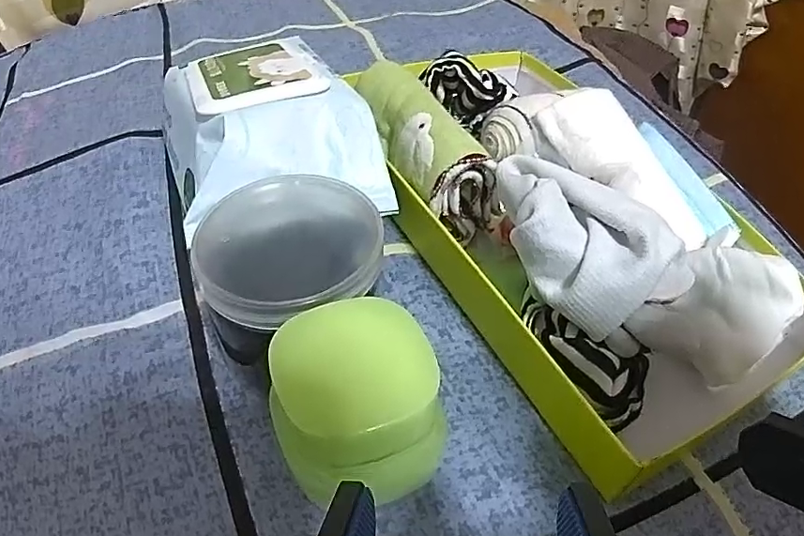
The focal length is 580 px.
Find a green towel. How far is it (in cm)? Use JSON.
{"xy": [430, 147], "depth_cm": 24.6}
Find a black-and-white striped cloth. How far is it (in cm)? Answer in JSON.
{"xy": [466, 88], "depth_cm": 29.4}
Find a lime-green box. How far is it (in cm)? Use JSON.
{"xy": [597, 449], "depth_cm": 19.8}
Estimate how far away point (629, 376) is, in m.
0.217
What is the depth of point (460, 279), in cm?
24.1
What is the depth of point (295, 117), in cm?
23.0
